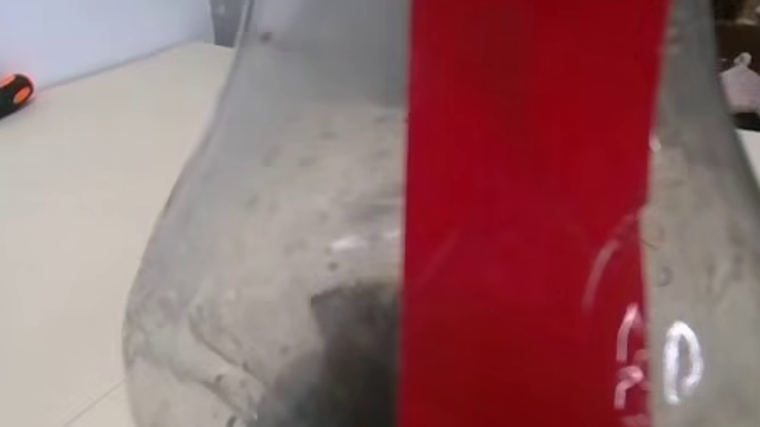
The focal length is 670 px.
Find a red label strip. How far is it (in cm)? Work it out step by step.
Pixel: (533, 269)
Opposite edges: (404, 272), (643, 286)
Span in the image = √((643 − 404)² + (286 − 272)²) = 239 px
Actual span ≈ 2.5 cm
Distance from the camera = focal length × actual span ÷ span in the image = 670 × 2.5 ÷ 239 = 7.0 cm
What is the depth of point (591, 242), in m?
0.066
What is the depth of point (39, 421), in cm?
28.0
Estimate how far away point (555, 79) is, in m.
0.065
